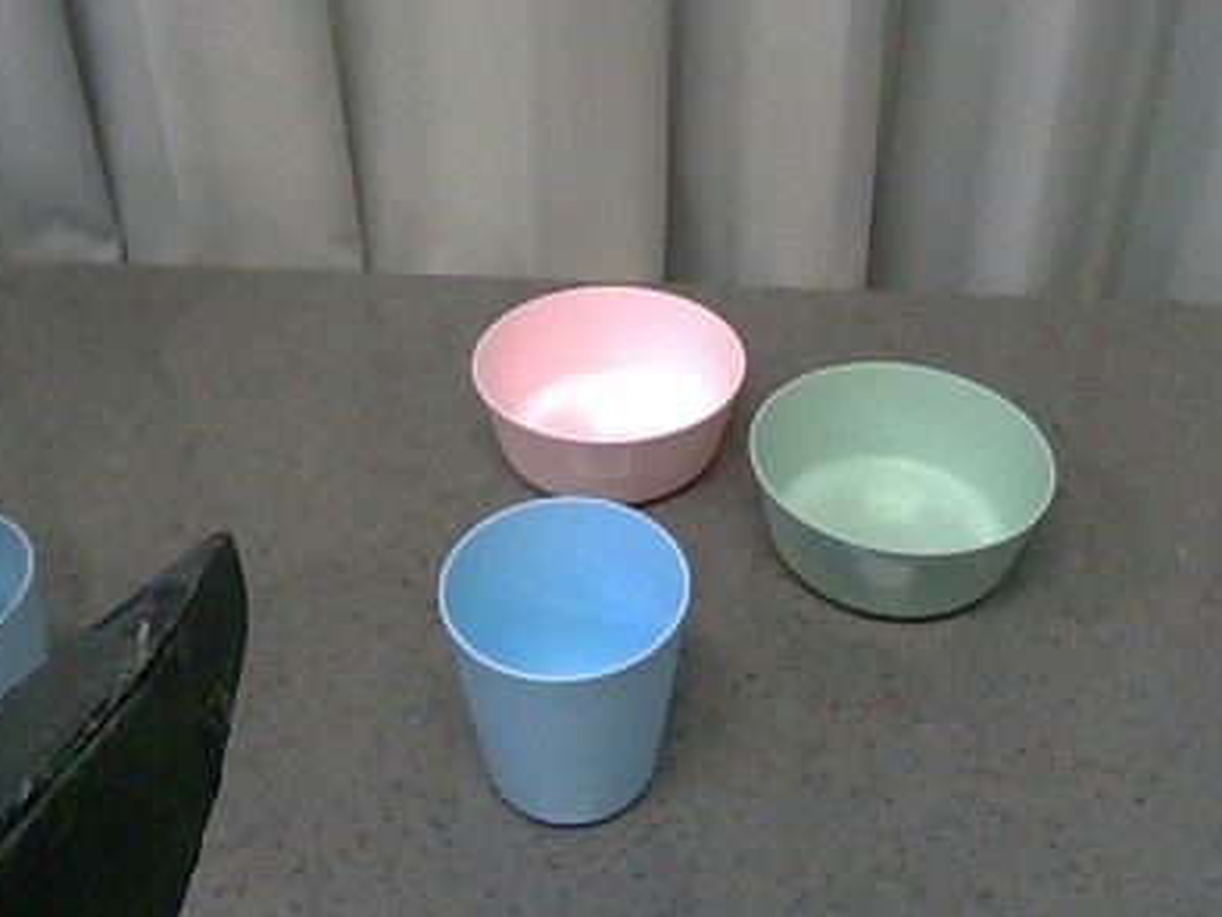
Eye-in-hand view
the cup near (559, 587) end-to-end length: 10.3 cm
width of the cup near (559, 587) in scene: 6.5 cm
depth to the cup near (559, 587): 42.6 cm
